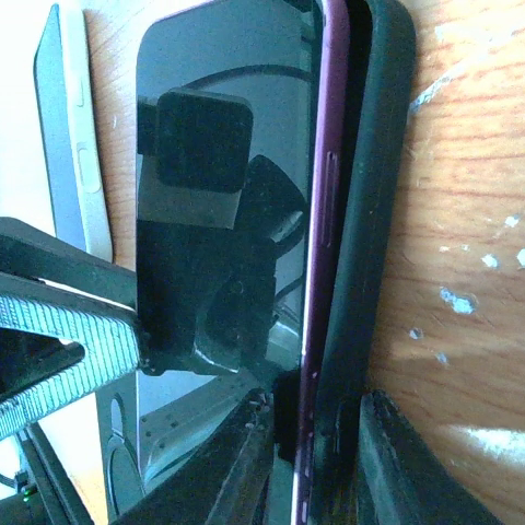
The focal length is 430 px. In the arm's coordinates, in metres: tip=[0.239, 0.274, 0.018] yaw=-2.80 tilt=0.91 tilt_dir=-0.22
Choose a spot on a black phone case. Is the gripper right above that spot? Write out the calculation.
Black phone case: at (382, 37)
Where the gripper would land: (319, 406)
Error right in the picture ≈ 0.022 m
Error up in the picture ≈ 0.073 m
Picture right, in the arm's axes = (cos(yaw), sin(yaw)) = (cos(-2.80), sin(-2.80)) = (-0.942, -0.335)
Picture up, in the arm's axes = (-sin(yaw), cos(yaw)) = (0.335, -0.942)
Move = error right × picture right + error up × picture up = 0.022 × (-0.942, -0.335) + 0.073 × (0.335, -0.942) = (0.004, -0.076) m
New position = tip + move = (0.239, 0.274) + (0.004, -0.076) = (0.243, 0.198) m
Distance to move = √(0.004² + (-0.076)²) = 0.076 m
Lined up (within 0.02 m)? 0.076 ≥ 0.02, so no
